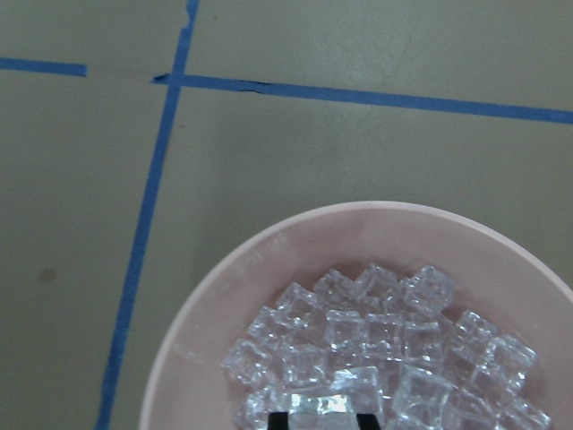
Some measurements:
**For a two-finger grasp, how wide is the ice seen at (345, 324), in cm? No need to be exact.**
Roughly 2 centimetres

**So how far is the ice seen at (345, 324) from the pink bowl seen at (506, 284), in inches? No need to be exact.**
Roughly 3 inches

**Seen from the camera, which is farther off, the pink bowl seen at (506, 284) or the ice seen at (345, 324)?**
The ice

